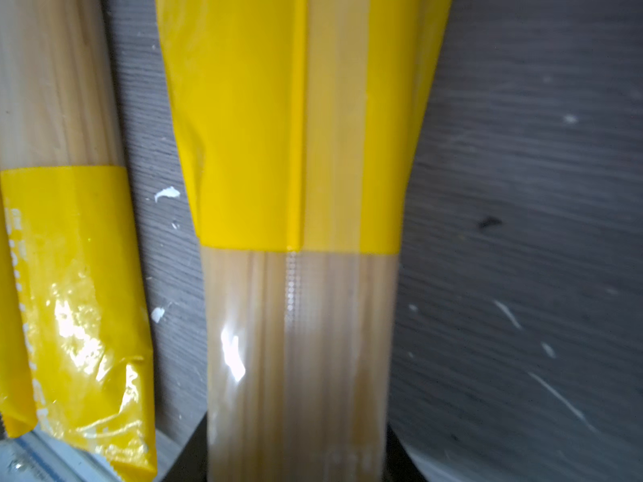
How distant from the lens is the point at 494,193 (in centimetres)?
8.3

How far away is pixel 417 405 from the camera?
99 millimetres

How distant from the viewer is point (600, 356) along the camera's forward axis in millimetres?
82

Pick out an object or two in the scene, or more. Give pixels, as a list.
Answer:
- lone yellow spaghetti bag (299, 167)

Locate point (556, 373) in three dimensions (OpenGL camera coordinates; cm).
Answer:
(6.6, -3.6, -8.5)

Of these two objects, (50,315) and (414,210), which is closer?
(414,210)

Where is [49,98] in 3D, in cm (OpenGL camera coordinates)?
(-11.0, 5.5, -9.8)

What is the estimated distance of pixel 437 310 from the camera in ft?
0.303

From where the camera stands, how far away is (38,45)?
94mm

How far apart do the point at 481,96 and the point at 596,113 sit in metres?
0.025

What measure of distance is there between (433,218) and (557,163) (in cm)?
3.1

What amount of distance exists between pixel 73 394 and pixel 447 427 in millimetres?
169

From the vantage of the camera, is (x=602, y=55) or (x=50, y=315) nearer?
(x=602, y=55)

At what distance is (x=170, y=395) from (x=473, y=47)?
7.53 inches

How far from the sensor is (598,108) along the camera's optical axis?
7.4 centimetres

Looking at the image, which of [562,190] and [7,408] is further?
[7,408]

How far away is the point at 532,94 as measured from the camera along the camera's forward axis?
77mm

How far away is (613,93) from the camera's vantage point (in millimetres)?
73
